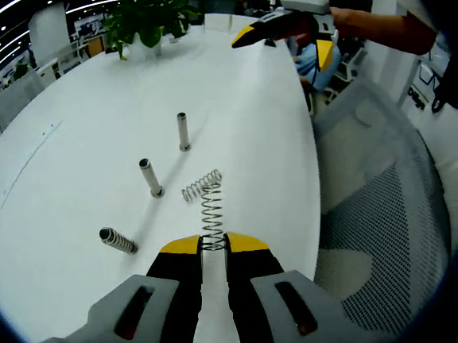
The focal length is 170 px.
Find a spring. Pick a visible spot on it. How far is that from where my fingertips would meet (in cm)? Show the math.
Where the fingertips would meet: pixel (214, 236), depth ~ 11.6 cm
Spring: pixel (192, 190), depth ~ 20.6 cm
Forward = object depth - fingertip depth = 20.6 - 11.6 = 9.0 cm
Right of the fingertips ~ -2.6 cm
Down from the fingertips ~ -1.7 cm
Total distance = sqrt(forward**2 + right**2 + down**2) = sqrt(9.0**2 + (-2.6)**2 + (-1.7)**2) = 9.5 cm
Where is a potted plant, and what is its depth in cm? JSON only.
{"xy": [170, 17], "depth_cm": 43.5}
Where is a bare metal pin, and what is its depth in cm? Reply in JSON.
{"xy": [157, 190], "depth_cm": 19.2}
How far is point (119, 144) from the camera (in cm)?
25.7
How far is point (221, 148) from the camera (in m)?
0.254
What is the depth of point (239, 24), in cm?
109.4
